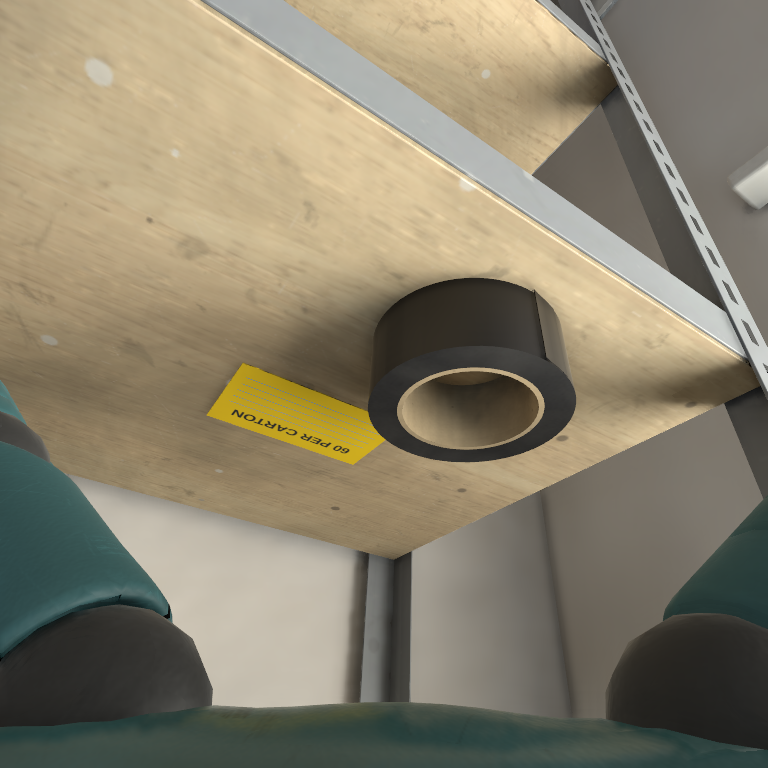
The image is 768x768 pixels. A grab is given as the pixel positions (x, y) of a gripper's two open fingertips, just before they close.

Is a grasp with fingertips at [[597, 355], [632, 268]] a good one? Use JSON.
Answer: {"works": false, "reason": "misses"}

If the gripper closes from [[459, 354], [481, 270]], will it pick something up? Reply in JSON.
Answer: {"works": true}

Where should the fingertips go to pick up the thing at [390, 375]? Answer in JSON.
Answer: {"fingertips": [[346, 397], [447, 376]]}

